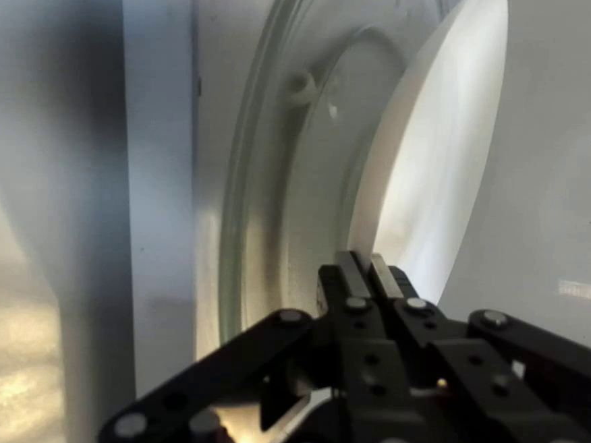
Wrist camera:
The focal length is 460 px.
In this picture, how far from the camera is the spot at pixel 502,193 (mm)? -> Around 351 mm.
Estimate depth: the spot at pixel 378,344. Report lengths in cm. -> The camera is 10.1 cm from the spot at pixel 378,344.
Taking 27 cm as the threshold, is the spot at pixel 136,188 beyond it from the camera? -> no
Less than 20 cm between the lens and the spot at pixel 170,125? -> yes
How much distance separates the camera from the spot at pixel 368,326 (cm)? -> Around 11.6 cm.
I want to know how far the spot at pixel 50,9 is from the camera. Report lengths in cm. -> 12.5 cm.
